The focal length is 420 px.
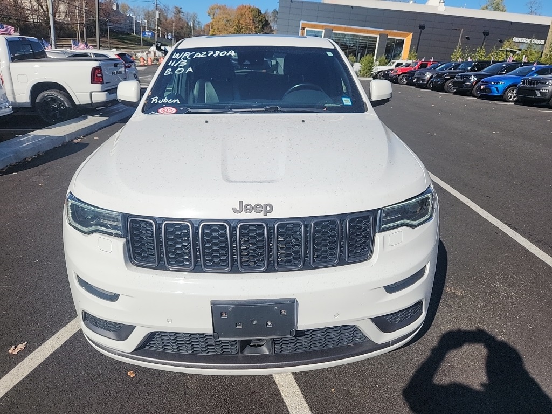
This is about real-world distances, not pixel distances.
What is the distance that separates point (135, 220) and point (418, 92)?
2372 cm

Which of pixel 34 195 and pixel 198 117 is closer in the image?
pixel 198 117

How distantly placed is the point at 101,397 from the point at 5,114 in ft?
21.3

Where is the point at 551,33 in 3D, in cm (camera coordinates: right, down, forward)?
(1752, -1104, 2656)

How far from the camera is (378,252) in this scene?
204 cm

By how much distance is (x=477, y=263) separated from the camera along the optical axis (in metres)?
3.76

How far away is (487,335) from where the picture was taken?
9.27 ft

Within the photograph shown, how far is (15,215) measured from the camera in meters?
4.68

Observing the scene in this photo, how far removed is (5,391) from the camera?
2.34 meters

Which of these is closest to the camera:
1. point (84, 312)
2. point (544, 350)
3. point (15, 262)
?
point (84, 312)

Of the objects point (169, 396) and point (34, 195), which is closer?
point (169, 396)

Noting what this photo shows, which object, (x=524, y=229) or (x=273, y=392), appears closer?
(x=273, y=392)

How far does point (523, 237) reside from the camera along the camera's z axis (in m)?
4.31

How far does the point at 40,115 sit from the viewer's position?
32.7 ft

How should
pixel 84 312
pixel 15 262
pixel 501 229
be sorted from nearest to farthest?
pixel 84 312
pixel 15 262
pixel 501 229

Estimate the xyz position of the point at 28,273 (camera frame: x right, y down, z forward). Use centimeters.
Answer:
(-207, 56, 351)

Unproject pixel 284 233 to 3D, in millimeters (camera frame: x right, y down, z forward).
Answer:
(39, 122, 1948)

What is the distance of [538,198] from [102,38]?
79807 millimetres

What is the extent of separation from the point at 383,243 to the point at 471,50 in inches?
2486

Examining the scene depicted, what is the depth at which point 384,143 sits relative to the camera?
2.56 metres

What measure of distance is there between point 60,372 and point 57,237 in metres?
2.00

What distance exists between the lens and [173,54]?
3.75 meters

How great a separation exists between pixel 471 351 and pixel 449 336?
166 millimetres
